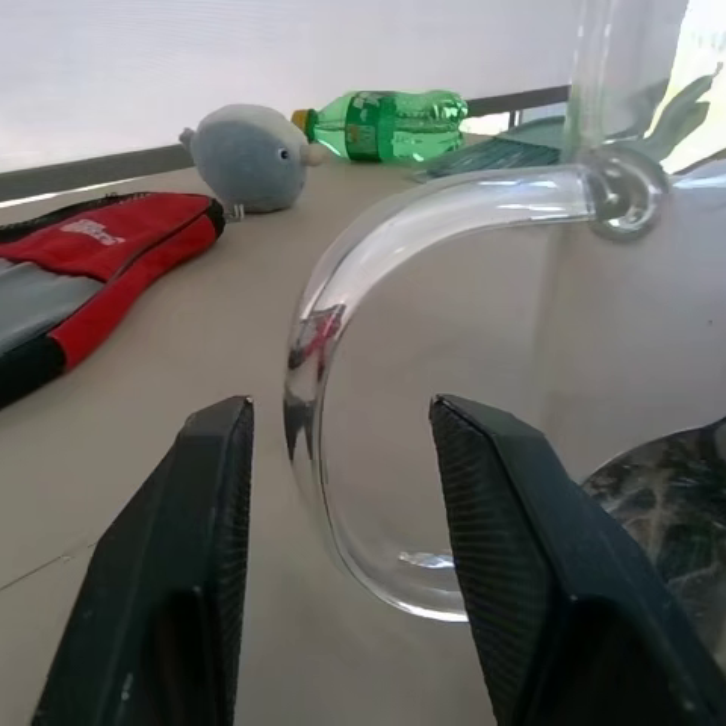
With image x growing to the right, if the target is the green bottle at (366, 124) and the gripper is at the grey round soft toy, is the error (target x minus gripper x) negative or positive? Positive.
If this image were rotated a full 360 degrees, on which side of the grey round soft toy would the green bottle at (366, 124) be, left or right? Right.
